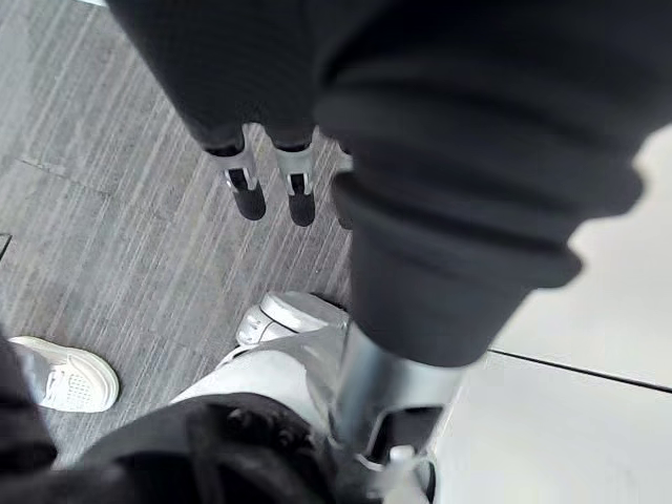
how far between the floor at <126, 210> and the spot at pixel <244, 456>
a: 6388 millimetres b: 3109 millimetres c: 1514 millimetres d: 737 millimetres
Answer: d
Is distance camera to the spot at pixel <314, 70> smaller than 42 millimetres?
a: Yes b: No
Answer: b
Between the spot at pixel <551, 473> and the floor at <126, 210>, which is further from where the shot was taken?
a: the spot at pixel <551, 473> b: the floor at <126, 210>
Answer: b
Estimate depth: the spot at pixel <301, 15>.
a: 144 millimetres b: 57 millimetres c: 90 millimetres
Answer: b
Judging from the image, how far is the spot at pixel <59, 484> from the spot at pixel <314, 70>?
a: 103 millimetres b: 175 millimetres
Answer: a
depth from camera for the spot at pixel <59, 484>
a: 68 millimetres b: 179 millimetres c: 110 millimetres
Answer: a
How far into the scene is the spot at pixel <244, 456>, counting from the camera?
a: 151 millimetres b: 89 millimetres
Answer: b
